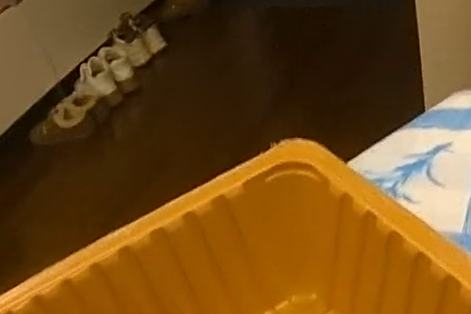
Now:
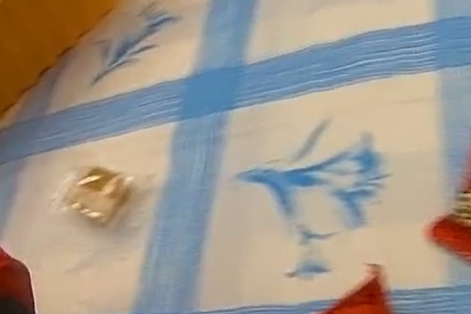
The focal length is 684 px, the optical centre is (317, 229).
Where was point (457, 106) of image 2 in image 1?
out of view
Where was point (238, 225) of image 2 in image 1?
out of view
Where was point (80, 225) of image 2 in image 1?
out of view
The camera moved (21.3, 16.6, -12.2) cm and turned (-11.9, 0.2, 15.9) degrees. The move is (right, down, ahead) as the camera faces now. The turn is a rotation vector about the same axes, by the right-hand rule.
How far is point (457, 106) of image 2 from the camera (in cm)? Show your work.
In image 1: out of view, so can't triangulate
Depth ≈ 24.2 cm
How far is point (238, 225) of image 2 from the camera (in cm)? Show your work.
In image 1: out of view, so can't triangulate
Depth ≈ 24.7 cm
